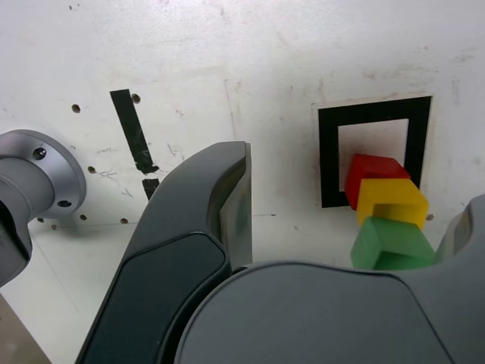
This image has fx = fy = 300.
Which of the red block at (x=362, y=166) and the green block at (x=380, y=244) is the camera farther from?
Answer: red block
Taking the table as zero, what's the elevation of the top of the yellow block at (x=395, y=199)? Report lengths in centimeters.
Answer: 8.6
